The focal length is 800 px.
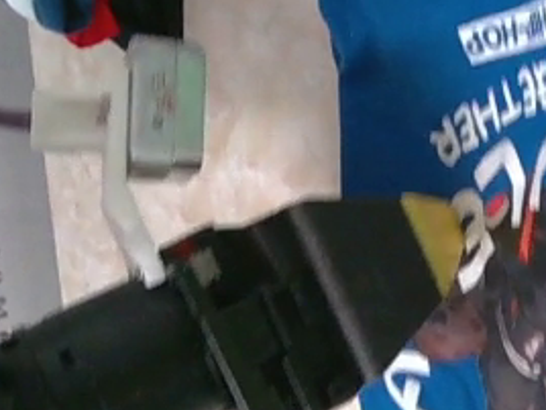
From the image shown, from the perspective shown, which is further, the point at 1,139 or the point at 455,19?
the point at 1,139

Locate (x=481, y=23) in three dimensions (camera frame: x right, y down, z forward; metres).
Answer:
(0.065, -0.057, 0.246)

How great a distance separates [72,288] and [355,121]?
486 mm

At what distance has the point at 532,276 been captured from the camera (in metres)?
0.232

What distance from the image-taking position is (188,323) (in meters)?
0.251

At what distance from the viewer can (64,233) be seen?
738 mm

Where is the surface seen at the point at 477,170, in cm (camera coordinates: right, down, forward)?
(6.7, -1.1, 25.7)

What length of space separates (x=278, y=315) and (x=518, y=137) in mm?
90

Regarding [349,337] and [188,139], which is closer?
[349,337]

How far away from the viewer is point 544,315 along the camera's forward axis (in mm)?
228

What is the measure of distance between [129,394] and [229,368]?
0.034m

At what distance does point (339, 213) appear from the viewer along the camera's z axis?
9.58 inches

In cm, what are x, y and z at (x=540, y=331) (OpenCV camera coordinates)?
(8.0, 3.8, 23.1)

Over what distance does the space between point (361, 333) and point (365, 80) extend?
10.9 cm

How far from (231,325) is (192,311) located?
0.045 ft

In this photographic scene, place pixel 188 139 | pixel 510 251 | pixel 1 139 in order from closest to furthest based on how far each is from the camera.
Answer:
pixel 510 251 → pixel 188 139 → pixel 1 139

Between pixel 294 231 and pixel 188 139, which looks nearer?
pixel 294 231

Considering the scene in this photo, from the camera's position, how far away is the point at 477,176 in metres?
0.257

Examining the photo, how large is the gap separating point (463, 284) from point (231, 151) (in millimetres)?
214

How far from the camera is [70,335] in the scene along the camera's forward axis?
0.823 feet

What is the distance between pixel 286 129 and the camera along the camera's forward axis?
0.404 meters

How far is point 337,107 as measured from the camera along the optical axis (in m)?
0.366

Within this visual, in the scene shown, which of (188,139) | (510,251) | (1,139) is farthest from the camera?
(1,139)
